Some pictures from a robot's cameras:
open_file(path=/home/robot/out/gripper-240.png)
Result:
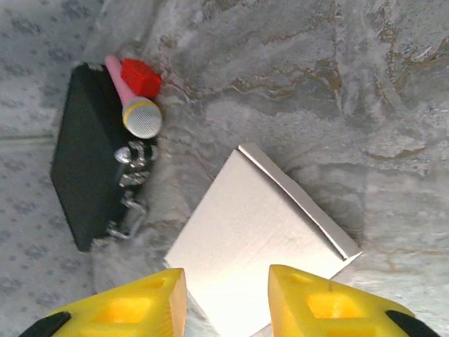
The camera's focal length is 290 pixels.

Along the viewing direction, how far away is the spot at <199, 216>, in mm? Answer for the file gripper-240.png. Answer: About 319 millimetres
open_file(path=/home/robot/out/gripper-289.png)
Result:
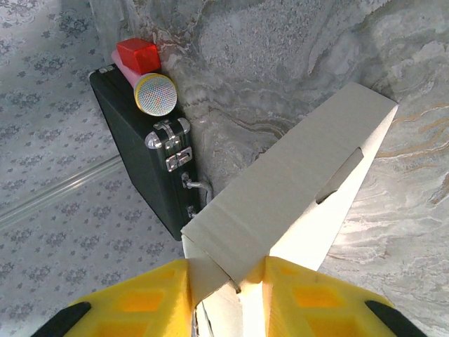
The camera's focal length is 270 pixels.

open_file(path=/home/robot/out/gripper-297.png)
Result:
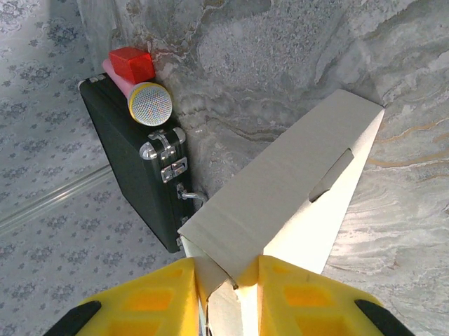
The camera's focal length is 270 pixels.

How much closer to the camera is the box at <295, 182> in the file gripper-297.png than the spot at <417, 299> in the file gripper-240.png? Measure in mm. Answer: 104 millimetres
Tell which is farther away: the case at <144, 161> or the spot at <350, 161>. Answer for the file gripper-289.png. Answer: The case at <144, 161>
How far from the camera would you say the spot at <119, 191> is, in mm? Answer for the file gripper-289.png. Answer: About 813 millimetres
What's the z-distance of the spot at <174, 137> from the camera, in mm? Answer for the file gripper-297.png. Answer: About 343 millimetres
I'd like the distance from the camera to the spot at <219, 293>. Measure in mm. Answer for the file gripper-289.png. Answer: About 92 millimetres
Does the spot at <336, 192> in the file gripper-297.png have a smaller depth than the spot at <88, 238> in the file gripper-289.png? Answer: Yes
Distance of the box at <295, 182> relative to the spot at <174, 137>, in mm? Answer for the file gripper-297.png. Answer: About 252 millimetres
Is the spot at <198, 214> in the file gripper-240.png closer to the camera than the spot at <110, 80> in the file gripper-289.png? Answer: Yes
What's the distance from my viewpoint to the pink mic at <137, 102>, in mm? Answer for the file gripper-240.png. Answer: About 390 millimetres
